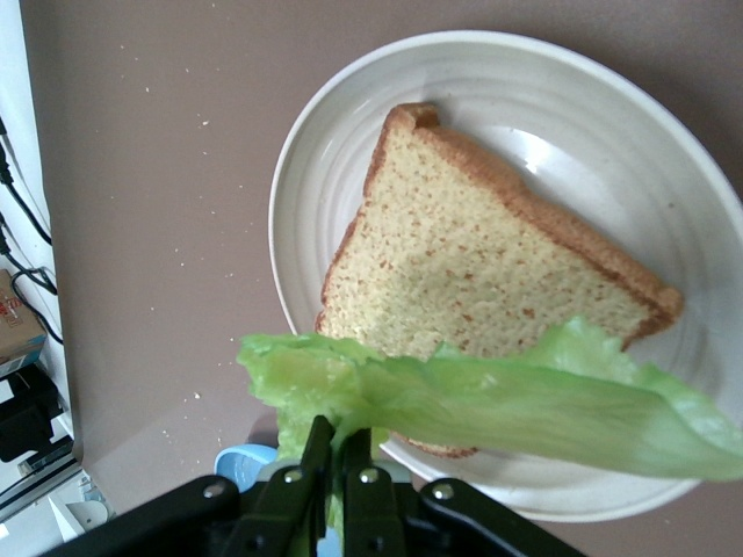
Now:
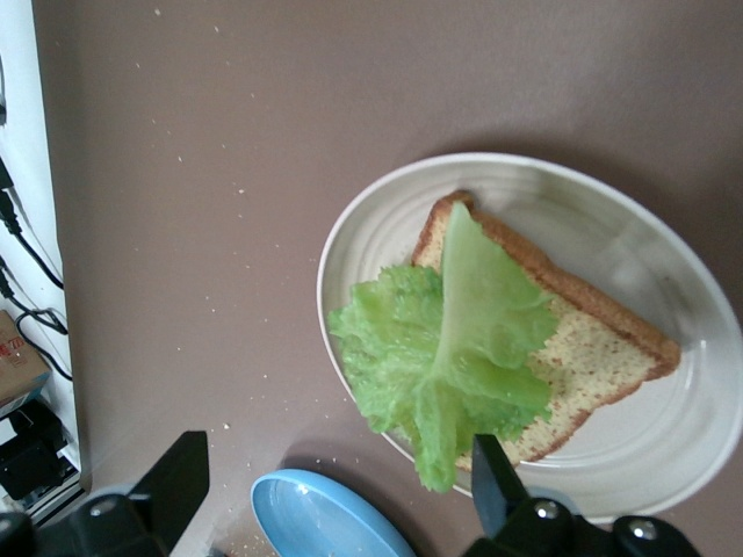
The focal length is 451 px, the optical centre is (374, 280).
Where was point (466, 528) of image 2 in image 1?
hidden
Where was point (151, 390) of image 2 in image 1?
[130, 355]
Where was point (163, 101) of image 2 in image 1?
[130, 22]
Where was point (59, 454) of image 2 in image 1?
[54, 421]
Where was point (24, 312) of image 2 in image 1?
[20, 271]
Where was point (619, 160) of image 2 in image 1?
[617, 51]
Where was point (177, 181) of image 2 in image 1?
[146, 117]
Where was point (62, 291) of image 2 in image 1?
[50, 247]
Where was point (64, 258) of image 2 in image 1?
[51, 208]
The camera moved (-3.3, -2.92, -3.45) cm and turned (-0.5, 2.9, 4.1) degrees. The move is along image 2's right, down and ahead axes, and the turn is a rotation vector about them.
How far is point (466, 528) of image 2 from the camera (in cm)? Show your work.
In image 1: hidden, so can't triangulate
Depth by eye: about 32.3 cm
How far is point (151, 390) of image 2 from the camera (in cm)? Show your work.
In image 1: (130, 355)
Lens distortion: small
Corrected for the turn = (130, 355) rotated by (0.5, -2.9, -4.1) degrees = (106, 372)
Parallax in x = 106 - 151 = -45 px
Pixels from centre = 106 - 374 = -268 px
Depth = (focal length * move right - pixels from centre * move ahead) / parallax = (451 * (-3.3) - (-268) * (-3.45)) / (-45) = (-1488.3 - 924.6) / (-45) = -2412.9 / (-45) = 53.6 cm
